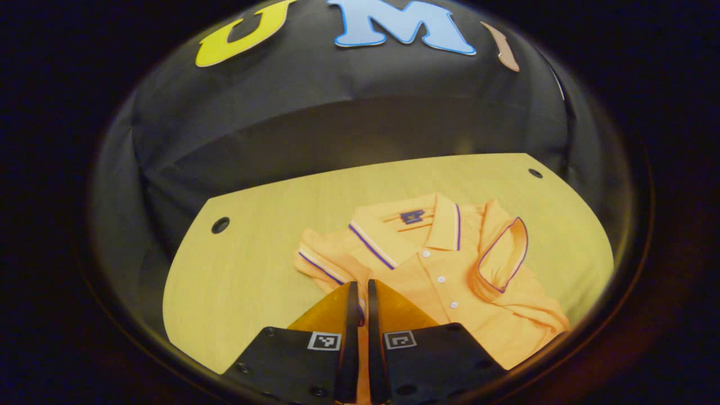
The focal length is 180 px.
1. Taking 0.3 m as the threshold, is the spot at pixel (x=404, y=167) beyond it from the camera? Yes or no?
Yes.
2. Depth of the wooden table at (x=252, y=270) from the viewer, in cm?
About 24.9 cm.
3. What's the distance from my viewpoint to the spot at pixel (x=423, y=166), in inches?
I'd say 17.6 in.
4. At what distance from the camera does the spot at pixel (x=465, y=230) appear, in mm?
It's roughly 257 mm from the lens.
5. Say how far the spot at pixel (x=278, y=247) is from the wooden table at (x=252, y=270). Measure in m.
Somewhere around 0.068 m.
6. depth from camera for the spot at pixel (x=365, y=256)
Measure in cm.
Its depth is about 25.4 cm.
